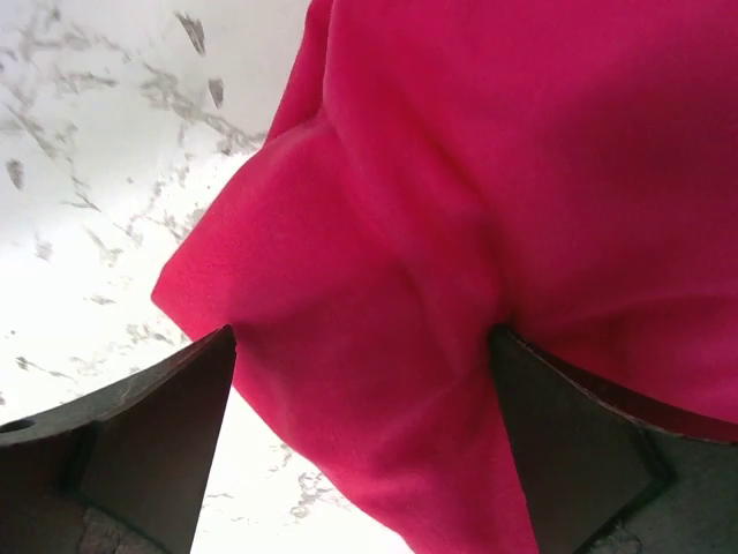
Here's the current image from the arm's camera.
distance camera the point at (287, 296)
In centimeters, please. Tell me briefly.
It's 14.0 cm away.
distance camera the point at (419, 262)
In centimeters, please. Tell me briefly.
It's 13.1 cm away.
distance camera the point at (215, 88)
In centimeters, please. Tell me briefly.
It's 15.3 cm away.
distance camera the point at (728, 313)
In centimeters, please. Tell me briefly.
It's 11.6 cm away.
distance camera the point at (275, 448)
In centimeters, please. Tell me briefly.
It's 18.7 cm away.
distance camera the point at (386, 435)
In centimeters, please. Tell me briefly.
It's 14.7 cm away.
